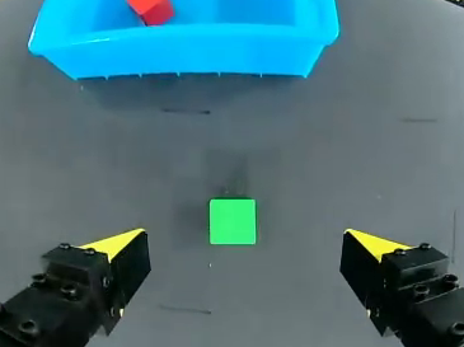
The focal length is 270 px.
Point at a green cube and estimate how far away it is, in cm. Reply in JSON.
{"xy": [230, 215], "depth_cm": 16.3}
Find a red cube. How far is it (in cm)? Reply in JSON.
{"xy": [149, 1], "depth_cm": 19.0}
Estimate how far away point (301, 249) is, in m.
0.19
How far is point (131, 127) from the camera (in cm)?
19.9
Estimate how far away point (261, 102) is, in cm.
21.0
